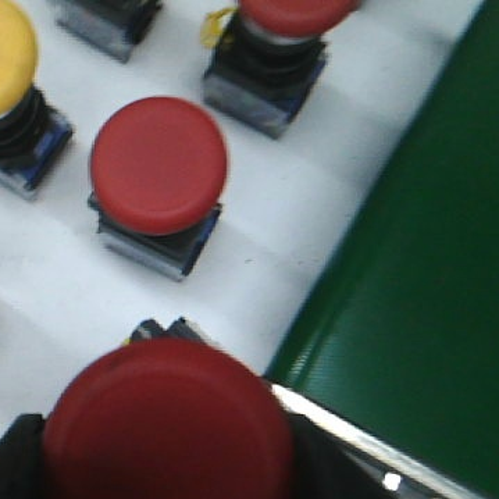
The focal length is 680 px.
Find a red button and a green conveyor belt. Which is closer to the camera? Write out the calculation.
Red button: at (170, 438), depth ≈ 10.0 cm
Green conveyor belt: at (448, 327), depth ≈ 18.0 cm
Compare the depths: 10.0 < 18.0
Closer: red button
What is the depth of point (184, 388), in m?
0.101
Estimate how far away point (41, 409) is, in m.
0.249
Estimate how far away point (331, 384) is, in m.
0.178
